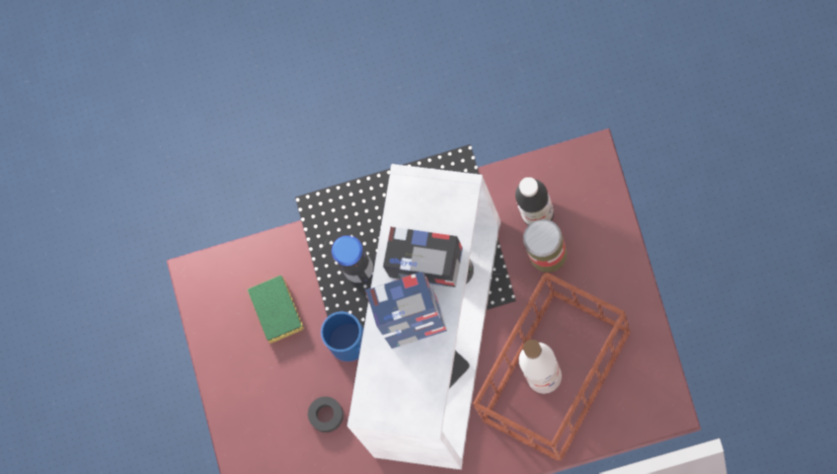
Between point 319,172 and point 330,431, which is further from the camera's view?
point 319,172

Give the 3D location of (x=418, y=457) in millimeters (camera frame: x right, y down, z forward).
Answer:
(1, 378, 4656)

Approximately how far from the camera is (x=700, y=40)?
561.0 centimetres

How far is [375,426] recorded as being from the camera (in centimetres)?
444.5

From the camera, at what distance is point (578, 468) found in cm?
541.9

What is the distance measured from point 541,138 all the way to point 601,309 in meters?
0.992

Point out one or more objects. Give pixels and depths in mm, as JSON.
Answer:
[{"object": "can", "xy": [352, 259], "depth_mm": 4690}, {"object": "mug", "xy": [342, 336], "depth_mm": 4793}]

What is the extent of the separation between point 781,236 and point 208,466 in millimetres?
1249

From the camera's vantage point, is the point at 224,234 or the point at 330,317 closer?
the point at 330,317

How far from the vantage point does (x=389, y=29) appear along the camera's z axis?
5.708 meters

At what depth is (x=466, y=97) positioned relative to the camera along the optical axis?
564.7cm

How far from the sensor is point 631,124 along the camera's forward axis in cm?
558.4

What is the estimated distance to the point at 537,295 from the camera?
182.18 inches

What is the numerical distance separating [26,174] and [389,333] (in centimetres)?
159.4

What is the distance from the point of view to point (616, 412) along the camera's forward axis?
15.415 ft

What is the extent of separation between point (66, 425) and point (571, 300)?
132.5 centimetres

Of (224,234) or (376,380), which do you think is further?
(224,234)

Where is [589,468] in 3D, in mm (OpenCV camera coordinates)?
(341, 461, 5416)
